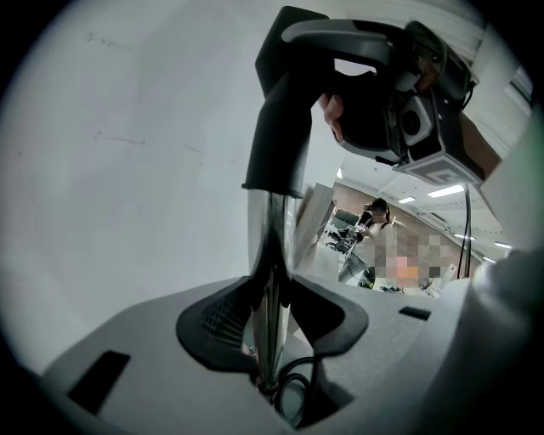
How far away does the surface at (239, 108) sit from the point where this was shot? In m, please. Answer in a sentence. From where the picture was taken, the surface at (239, 108) is about 0.257 m away.
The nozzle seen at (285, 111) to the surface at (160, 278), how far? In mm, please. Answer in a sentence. The Euclidean distance from the nozzle seen at (285, 111) to the surface at (160, 278) measures 442 mm.
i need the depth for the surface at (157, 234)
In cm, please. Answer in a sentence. In camera coordinates, the surface at (157, 234) has a depth of 23.2 cm.
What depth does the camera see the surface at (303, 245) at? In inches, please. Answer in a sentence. The z-distance from the camera to the surface at (303, 245) is 34.5 in.
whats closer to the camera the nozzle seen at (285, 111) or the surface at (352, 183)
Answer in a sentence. Comparing the nozzle seen at (285, 111) with the surface at (352, 183), the nearer to the camera is the nozzle seen at (285, 111).
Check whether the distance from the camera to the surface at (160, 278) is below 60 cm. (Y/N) Y
